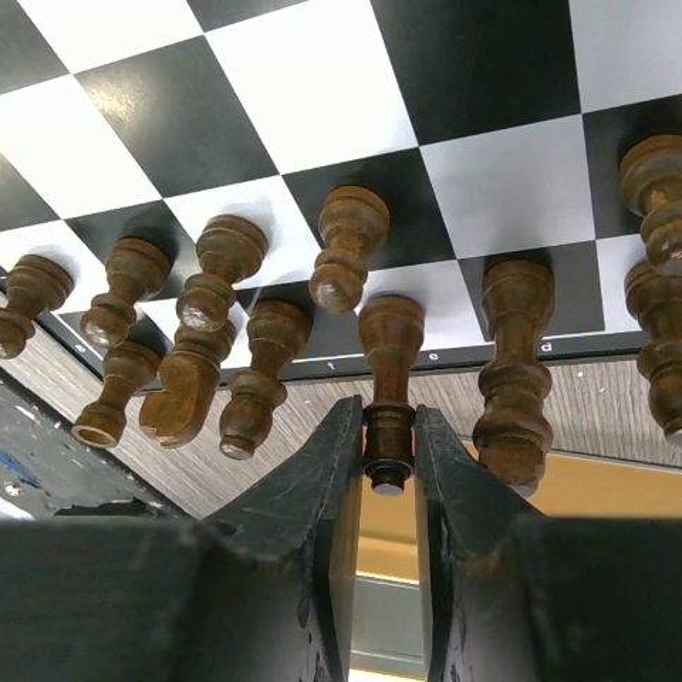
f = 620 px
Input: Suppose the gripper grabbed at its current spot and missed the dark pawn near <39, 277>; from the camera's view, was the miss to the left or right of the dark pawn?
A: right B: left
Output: A
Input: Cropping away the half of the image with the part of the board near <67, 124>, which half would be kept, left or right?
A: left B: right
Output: B
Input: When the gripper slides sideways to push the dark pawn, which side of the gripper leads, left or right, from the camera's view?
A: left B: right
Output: A
